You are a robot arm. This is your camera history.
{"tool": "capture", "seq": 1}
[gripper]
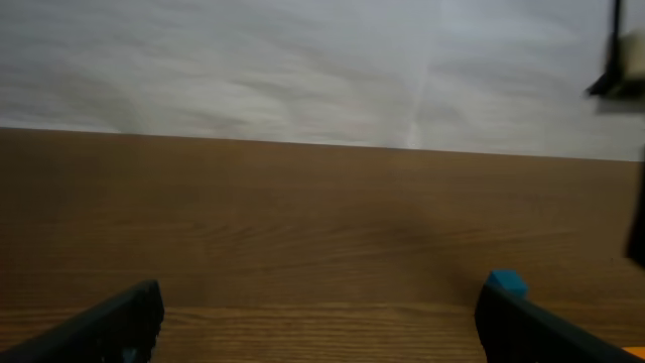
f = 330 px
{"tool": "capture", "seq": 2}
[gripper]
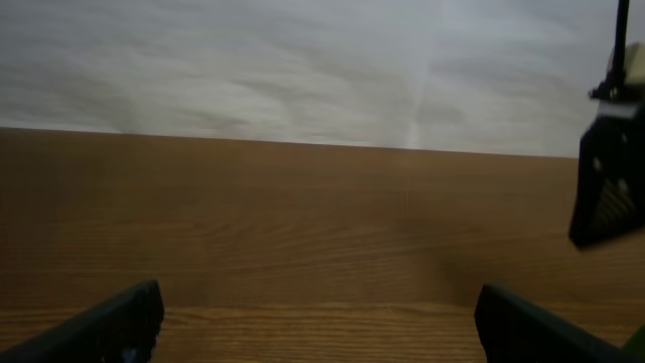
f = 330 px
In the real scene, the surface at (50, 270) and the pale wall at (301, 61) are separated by 17.7 in, point to point.
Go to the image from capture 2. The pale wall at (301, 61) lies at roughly 22.1 in from the camera.
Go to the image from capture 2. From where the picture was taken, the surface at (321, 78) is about 22.9 in away.
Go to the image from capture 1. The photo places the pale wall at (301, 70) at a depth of 22.5 in.
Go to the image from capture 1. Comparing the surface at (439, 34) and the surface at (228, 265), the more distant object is the surface at (439, 34).
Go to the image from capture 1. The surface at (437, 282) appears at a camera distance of 13.8 in.
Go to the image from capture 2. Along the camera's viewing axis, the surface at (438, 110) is 24.9 in out.
